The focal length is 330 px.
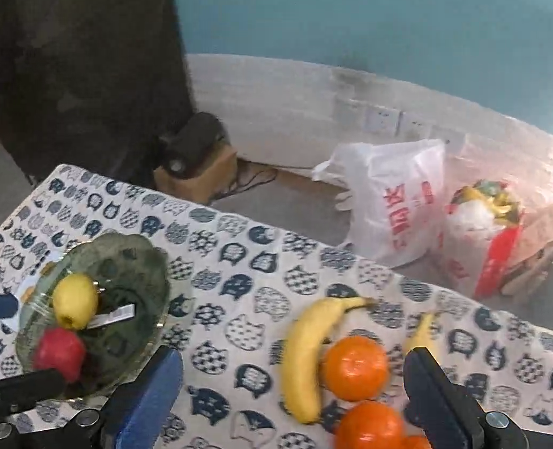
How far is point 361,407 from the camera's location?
25.3 cm

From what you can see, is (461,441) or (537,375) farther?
(537,375)

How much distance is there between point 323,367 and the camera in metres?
0.29

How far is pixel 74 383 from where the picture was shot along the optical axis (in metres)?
0.32

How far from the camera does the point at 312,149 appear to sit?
0.97 metres

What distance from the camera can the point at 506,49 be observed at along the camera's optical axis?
19.65 inches

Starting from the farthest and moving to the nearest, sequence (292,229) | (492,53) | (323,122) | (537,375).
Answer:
(292,229) → (323,122) → (492,53) → (537,375)

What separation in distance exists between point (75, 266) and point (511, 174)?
945 mm

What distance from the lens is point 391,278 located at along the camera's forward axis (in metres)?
0.37

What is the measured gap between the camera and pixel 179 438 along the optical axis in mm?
262

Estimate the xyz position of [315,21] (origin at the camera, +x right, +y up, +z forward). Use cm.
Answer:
(8.7, 49.9, 69.1)

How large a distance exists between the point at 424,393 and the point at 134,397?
0.09 metres

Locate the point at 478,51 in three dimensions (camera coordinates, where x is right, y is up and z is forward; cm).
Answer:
(42.1, 38.9, 54.2)

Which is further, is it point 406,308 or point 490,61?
point 490,61

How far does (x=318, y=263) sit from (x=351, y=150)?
1.439ft

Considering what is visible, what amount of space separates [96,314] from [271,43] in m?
0.76

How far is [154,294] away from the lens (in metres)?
0.41

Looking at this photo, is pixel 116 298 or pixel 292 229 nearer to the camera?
pixel 116 298

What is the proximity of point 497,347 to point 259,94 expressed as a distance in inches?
34.28

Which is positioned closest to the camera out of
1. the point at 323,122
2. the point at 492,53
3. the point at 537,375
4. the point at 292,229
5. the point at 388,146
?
the point at 537,375

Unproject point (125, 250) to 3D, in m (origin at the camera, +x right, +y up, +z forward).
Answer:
(-0.231, -0.034, 0.466)

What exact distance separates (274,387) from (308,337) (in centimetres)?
6.4

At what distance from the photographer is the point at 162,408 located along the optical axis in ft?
0.29
